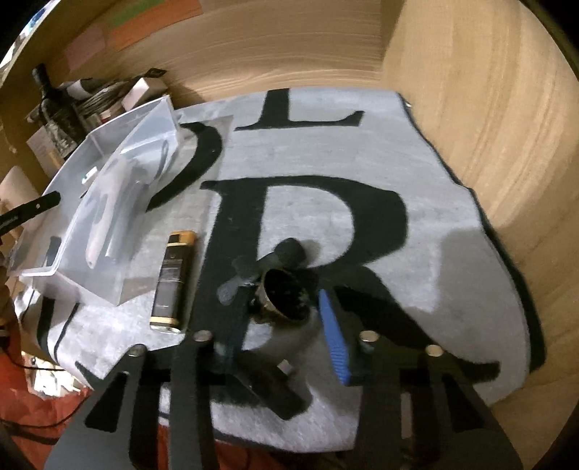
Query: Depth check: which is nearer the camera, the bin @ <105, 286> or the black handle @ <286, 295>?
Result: black handle
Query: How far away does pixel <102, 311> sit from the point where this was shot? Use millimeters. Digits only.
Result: 139
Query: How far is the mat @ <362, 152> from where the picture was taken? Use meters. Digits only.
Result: 0.213
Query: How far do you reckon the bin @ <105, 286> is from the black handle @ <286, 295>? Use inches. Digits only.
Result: 6.2
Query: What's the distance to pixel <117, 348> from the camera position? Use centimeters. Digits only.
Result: 12.0
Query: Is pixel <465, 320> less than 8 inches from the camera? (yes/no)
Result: Yes
